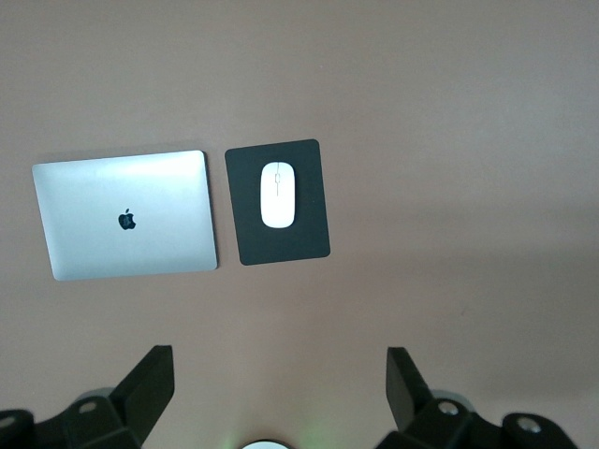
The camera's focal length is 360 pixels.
**Question:** 30 centimeters wide hole, the silver laptop pass or not
(yes/no)
**Answer:** Yes

**Question:** How long does the mouse at (277, 181) measure from end to end?
**Answer:** It's 11.3 centimeters long.

**Question:** How wide should I open the fingers to get around the mouse at (277, 181)?
**Answer:** The mouse at (277, 181): about 5.8 centimeters.

**Question:** What's the real length of the silver laptop, longest dimension?
**Answer:** About 30.5 centimeters.

**Question:** The silver laptop at (129, 215) is how far from the mouse at (277, 181)?
**Answer:** That's roughly 27.1 centimeters.

